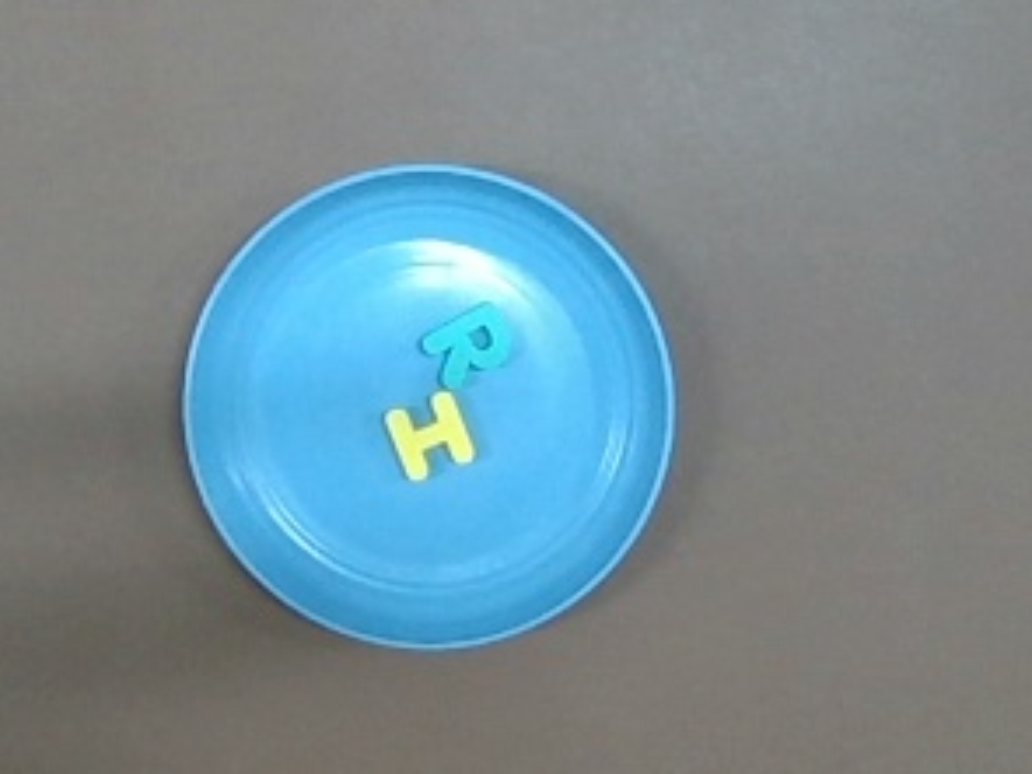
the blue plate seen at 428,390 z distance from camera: 56.2 cm
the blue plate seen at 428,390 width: 19.7 cm
